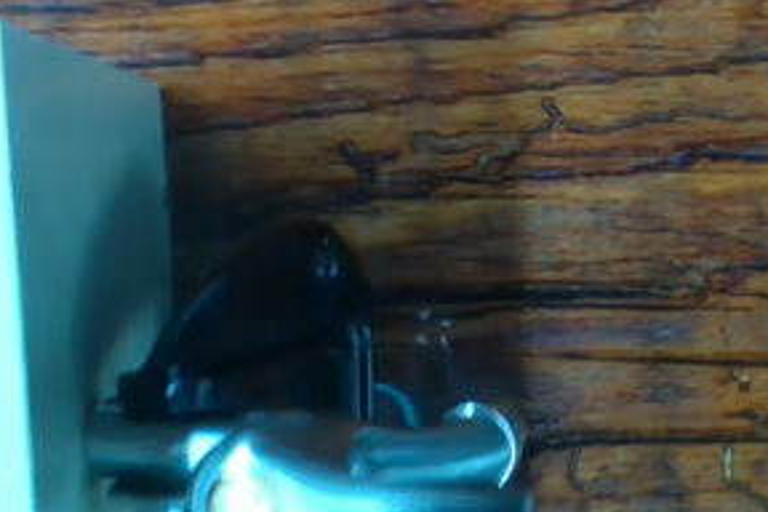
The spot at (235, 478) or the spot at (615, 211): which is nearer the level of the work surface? The spot at (615, 211)
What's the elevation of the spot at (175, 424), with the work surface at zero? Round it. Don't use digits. Thirteen centimetres
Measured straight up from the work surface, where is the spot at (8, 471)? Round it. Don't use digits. Seventeen centimetres
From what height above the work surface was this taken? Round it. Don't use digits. Forty-three centimetres
